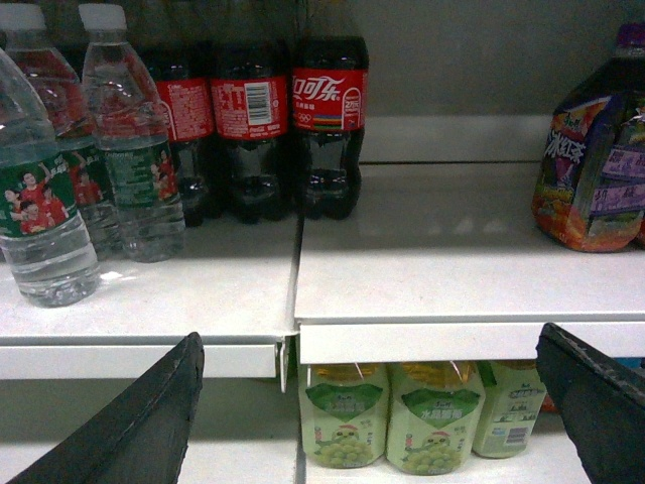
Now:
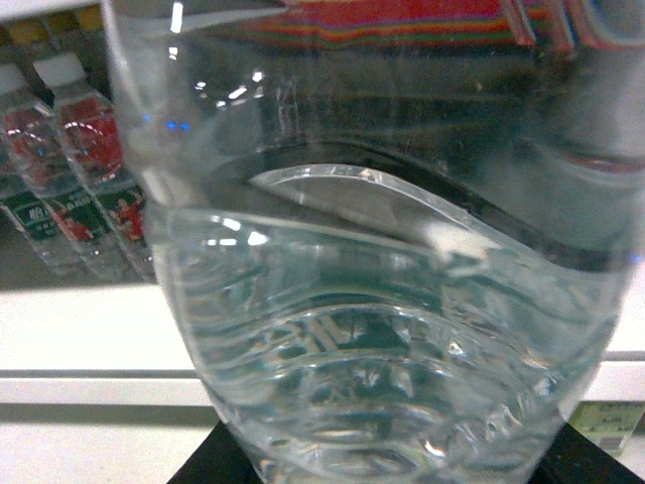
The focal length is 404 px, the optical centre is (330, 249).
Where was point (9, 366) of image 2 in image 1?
out of view
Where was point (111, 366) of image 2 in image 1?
[7, 330]
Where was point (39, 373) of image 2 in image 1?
out of view
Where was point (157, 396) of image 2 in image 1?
[61, 363]
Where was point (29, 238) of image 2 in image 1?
out of view
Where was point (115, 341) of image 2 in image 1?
[13, 307]
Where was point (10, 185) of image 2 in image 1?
out of view
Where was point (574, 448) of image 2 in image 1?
on the gripper
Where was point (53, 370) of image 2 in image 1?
out of view
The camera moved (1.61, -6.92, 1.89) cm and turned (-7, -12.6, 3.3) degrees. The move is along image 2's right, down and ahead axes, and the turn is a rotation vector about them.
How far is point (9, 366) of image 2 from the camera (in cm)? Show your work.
Match in image 1: out of view, so can't triangulate
Depth by eye ≈ 37.8 cm
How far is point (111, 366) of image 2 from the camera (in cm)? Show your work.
Match in image 1: (7, 330)
Lens distortion: small
Without the rotation = (7, 330) rotated by (7, 12.6, -3.3) degrees = (139, 286)
Shift in y = 286 − 366 = -80 px
Pixels from centre = 286 − 249 = 37 px
Depth = (focal length × move down − pixels from centre × move ahead) ÷ shift = (404 × (-6.92) − 37 × 1.89) ÷ (-80) = (-2795.68 − 69.93) ÷ (-80) = -2865.61 ÷ (-80) = 35.8 cm
